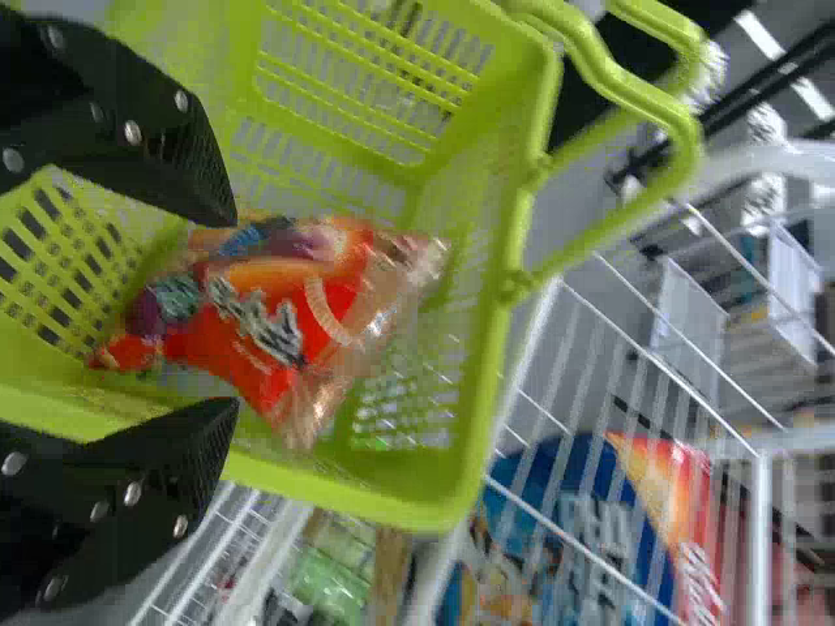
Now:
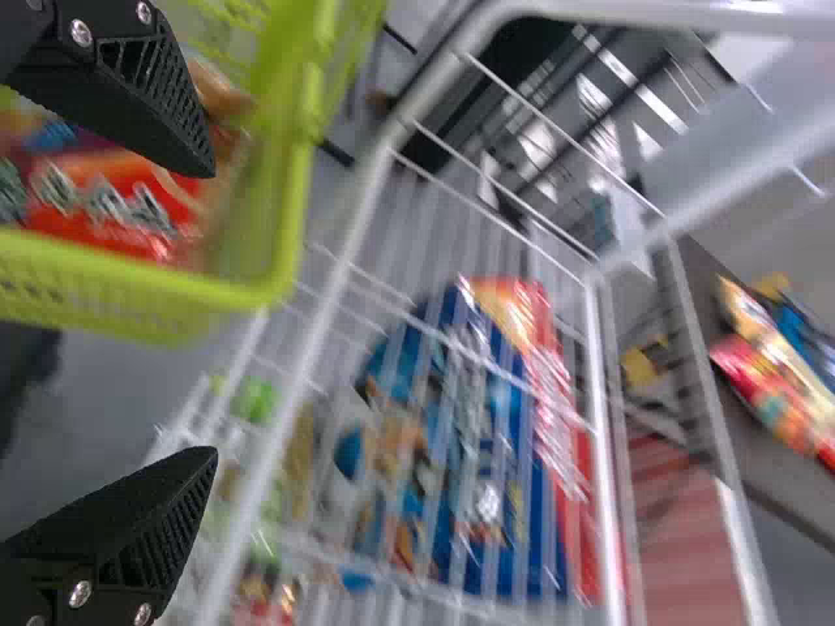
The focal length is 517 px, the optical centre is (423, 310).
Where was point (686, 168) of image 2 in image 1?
out of view
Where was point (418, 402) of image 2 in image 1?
[532, 566]
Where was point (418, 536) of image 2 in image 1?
out of view
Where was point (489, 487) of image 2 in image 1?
out of view
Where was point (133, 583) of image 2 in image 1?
on the gripper
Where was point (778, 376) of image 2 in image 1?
out of view
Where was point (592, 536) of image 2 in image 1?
out of view
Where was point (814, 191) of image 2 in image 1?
out of view
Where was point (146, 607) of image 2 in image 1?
on the gripper
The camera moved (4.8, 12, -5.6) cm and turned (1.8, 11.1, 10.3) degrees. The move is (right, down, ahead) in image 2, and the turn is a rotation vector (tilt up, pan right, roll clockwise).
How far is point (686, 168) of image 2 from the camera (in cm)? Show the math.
Same point in image 1: out of view, so can't triangulate
Estimated depth ≈ 223.9 cm
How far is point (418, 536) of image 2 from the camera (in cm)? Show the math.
Same point in image 1: out of view, so can't triangulate
Estimated depth ≈ 38.7 cm
